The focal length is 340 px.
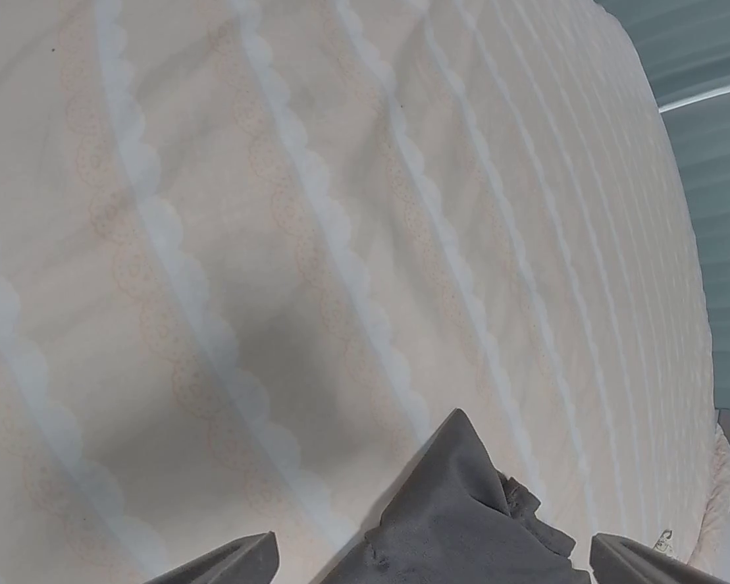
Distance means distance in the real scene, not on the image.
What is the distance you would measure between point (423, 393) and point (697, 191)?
1.493 meters

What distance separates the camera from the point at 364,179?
0.652ft

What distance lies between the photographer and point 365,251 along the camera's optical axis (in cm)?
19.1

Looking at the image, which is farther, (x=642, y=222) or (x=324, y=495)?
(x=642, y=222)

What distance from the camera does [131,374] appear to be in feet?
0.416

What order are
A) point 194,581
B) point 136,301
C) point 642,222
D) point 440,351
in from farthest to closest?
point 642,222, point 440,351, point 136,301, point 194,581

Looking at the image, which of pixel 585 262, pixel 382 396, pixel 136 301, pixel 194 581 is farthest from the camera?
pixel 585 262

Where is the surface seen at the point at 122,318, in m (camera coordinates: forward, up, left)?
(0.130, -0.006, 0.100)

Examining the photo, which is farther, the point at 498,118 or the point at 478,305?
the point at 498,118

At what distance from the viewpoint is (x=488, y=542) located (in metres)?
0.171

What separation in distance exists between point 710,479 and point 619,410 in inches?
41.79

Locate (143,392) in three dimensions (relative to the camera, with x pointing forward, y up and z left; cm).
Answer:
(12.7, -3.6, 9.3)

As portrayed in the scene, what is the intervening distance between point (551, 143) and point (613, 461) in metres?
0.381

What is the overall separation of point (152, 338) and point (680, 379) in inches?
34.03

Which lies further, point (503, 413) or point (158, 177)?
point (503, 413)

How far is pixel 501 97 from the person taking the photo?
11.35 inches

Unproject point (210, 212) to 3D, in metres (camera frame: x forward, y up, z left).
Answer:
(0.155, 0.037, 0.070)

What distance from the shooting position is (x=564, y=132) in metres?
0.347

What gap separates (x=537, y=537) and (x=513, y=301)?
0.194m

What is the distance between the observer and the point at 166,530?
0.377ft

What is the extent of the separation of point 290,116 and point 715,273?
1604 mm

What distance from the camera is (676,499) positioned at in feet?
1.544

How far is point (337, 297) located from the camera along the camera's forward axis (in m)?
0.179
